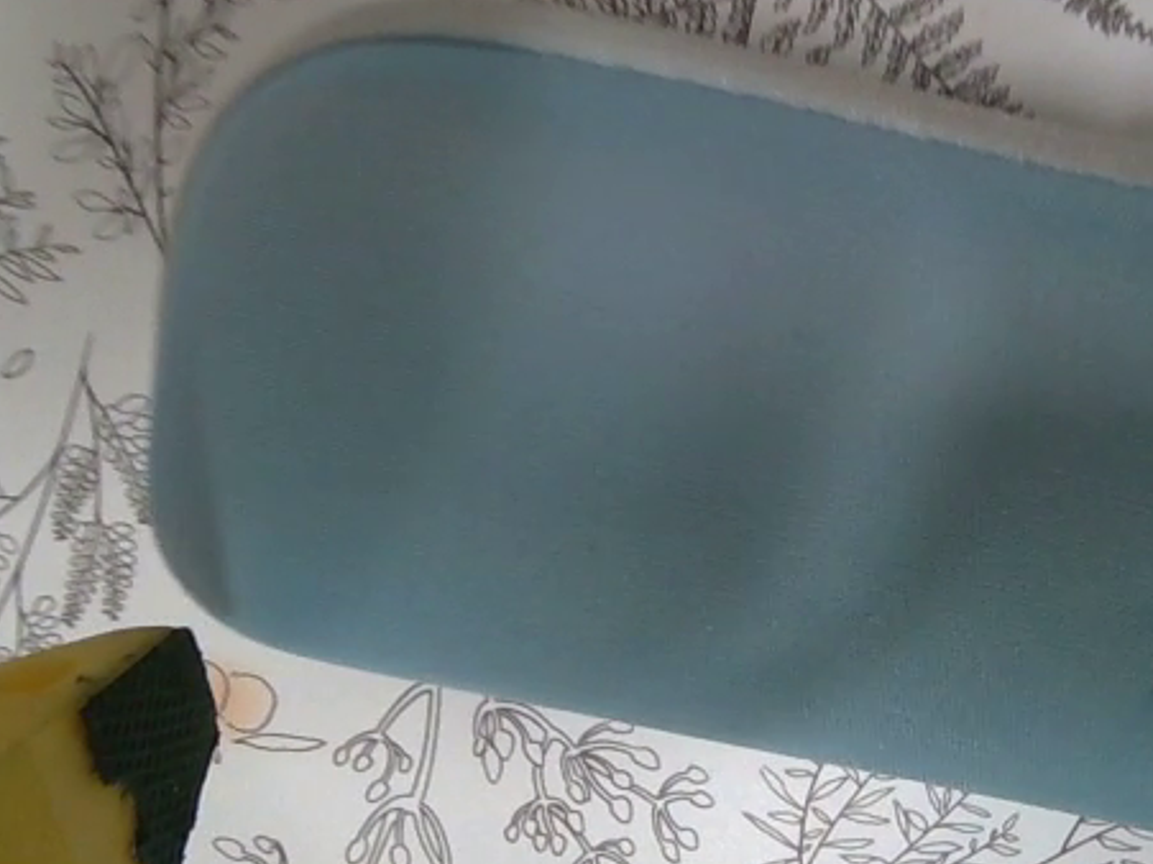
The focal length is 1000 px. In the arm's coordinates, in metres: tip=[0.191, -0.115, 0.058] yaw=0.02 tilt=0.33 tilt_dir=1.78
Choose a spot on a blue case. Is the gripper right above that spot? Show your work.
Blue case: at (717, 417)
Going straight down, the gripper lands at: (696, 557)
Error right in the image ≈ 0.002 m
Error up in the image ≈ 0.017 m
Image right, in the arm's axes = (cos(yaw), sin(yaw)) = (cos(0.02), sin(0.02)) = (1.000, 0.020)
Image up, in the arm's axes = (-sin(yaw), cos(yaw)) = (-0.020, 1.000)
Move = error right · image right + error up · image up = 0.002 · (1.000, 0.020) + 0.017 · (-0.020, 1.000) = (0.002, 0.017) m
Goal = tip + move = (0.191, -0.115) + (0.002, 0.017) = (0.193, -0.098) m
Length of the move = √(0.002² + 0.017²) = 0.017 m
Lined up (within 0.02 m)? 0.017 < 0.02, so yes
